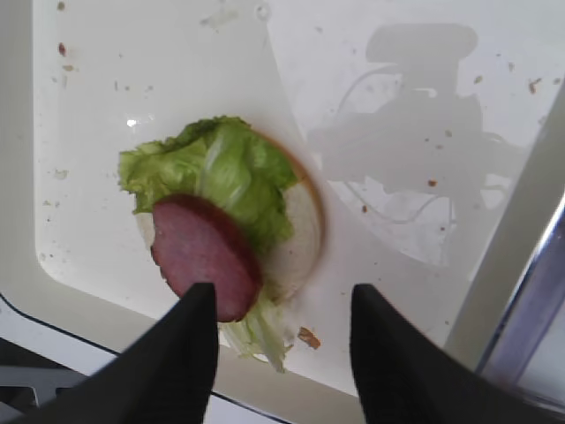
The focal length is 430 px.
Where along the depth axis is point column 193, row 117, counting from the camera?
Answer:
7.9 inches
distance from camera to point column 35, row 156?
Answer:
9.3 inches
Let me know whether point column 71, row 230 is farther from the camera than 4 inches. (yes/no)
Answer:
yes
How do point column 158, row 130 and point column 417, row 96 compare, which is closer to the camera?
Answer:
point column 417, row 96
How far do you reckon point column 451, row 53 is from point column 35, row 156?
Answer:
8.4 inches
